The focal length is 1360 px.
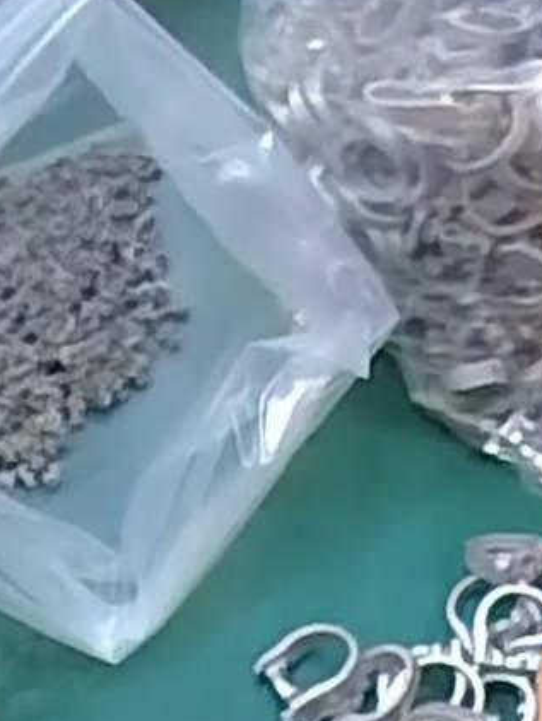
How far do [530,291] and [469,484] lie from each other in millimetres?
59

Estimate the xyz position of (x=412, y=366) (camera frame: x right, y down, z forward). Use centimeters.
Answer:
(4.0, 0.2, 38.5)

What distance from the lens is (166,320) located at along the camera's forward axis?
42.6cm

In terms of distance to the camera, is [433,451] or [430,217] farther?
[433,451]

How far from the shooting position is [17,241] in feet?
1.400

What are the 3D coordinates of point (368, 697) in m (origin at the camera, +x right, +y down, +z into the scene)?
(0.024, 0.082, 0.328)

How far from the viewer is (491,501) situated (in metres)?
0.370

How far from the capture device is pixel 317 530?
36.8 cm

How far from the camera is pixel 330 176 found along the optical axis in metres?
0.357

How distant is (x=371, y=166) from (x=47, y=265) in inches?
4.69

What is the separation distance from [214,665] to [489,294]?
0.118m

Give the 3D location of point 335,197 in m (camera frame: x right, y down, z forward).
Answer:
(0.017, -0.043, 0.359)

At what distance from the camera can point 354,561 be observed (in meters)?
0.361

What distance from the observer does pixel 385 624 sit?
0.345 m

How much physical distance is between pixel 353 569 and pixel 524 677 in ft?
0.186

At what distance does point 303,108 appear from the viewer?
35.5 cm

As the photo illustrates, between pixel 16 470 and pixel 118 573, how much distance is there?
5.2 cm

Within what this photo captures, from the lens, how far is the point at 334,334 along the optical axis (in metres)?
0.336

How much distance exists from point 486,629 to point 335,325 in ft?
0.274
